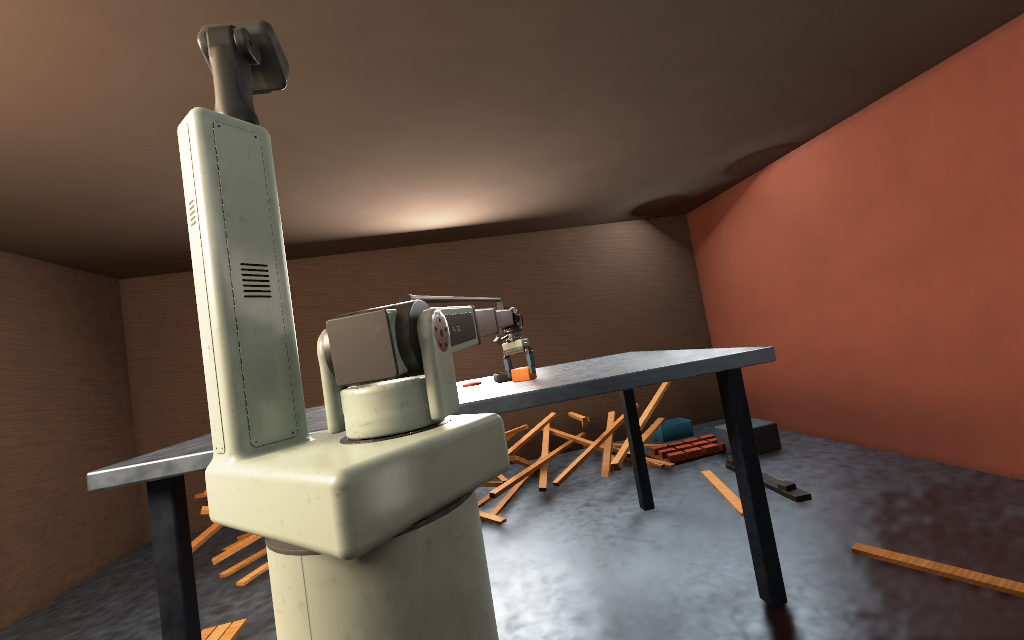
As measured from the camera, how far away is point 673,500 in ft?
7.388

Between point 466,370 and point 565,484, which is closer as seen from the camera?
point 565,484

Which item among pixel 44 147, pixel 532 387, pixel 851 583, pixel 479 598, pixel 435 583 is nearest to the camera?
pixel 435 583

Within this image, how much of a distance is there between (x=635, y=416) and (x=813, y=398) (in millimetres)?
1578

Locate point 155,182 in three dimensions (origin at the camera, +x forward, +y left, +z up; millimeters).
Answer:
(1850, 1598, 616)

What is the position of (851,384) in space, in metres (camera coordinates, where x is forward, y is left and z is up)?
(2.586, -2.126, -0.404)

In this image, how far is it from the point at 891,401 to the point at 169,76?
11.867 feet

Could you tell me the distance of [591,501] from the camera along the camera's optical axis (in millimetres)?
2420

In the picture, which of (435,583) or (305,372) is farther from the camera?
(305,372)

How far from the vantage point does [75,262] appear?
2638 mm

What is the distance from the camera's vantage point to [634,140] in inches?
87.08

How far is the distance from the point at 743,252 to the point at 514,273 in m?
1.863

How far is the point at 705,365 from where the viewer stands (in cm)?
129.9

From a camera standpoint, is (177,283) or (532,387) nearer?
(532,387)

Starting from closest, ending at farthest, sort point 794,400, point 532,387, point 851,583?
point 532,387
point 851,583
point 794,400

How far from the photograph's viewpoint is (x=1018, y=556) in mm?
1382

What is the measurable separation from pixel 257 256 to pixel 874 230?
298.4cm

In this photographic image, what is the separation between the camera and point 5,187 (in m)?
1.701

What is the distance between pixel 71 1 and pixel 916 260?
3.388 m

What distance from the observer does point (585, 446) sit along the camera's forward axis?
137.76 inches

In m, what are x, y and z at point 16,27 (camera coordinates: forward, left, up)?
(1.031, 1.238, 0.731)

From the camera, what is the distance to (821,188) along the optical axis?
2.587 metres

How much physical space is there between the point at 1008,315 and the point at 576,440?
7.915 feet
